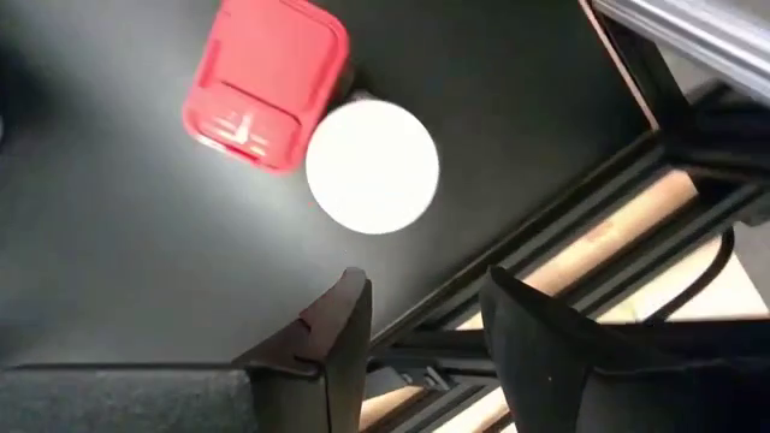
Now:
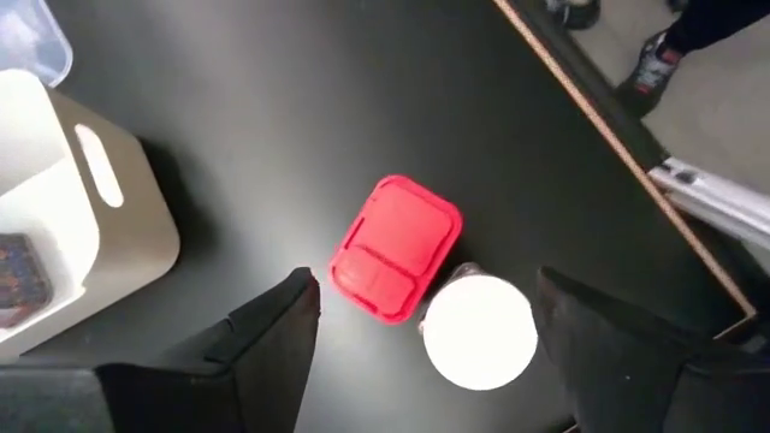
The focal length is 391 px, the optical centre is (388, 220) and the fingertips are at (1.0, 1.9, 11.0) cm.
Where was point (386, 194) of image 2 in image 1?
[242, 4]
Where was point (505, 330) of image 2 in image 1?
[398, 162]
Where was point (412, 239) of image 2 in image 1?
[285, 65]
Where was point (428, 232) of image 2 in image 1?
[305, 53]
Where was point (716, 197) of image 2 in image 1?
out of view
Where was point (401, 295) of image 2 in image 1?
[284, 139]
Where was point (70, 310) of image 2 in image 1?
out of view
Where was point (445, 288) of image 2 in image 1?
[327, 121]
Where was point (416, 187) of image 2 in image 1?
out of view
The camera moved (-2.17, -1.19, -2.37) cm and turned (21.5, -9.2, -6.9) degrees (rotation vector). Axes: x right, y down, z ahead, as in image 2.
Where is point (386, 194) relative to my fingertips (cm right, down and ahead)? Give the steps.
Match in image 1: (242, 4)
Lens distortion: small
Corrected for the turn = (242, 4) rotated by (-21.5, 9.2, 6.9) degrees = (338, 164)
Shift in x = 338 − 386 = -48 px
Pixels from centre = 338 − 388 = -50 px
Depth = (focal length × move right − pixels from centre × move ahead) / shift = (391 × (-2.17) − (-50) × (-2.37)) / (-48) = (-848.47 − 118.5) / (-48) = -966.97 / (-48) = 20.1 cm
Right of the camera = (x − centre x) × depth / focal length = (386 − 388) × 20.1 / 391 = -0.1 cm
Down from the camera = (y − centre y) × depth / focal length = (194 − 220) × 20.1 / 391 = -1.3 cm
From the fingertips = (right, down, depth) − fingertips = (-0.1, -1.3, 20.1) − (1.0, 1.9, 11.0) = (-1.1, -3.2, 9.1) cm
Between the fingers? no
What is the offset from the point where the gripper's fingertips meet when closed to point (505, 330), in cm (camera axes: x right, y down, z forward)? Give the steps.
Match in image 1: (398, 162)
Lens distortion: small
Corrected for the turn = (398, 162) rotated by (-21.5, 9.2, 6.9) degrees = (461, 317)
Shift in x = 461 − 505 = -44 px
Pixels from centre = 461 − 388 = 73 px
Depth = (focal length × move right − pixels from centre × move ahead) / shift = (391 × (-2.17) − 73 × (-2.37)) / (-44) = (-848.47 − (-173.01)) / (-44) = -675.46 / (-44) = 15.4 cm
Right of the camera = (x − centre x) × depth / focal length = (505 − 388) × 15.4 / 391 = 4.6 cm
Down from the camera = (y − centre y) × depth / focal length = (330 − 220) × 15.4 / 391 = 4.3 cm
From the fingertips = (right, down, depth) − fingertips = (4.6, 4.3, 15.4) − (1.0, 1.9, 11.0) = (3.6, 2.4, 4.4) cm
Between the fingers? no
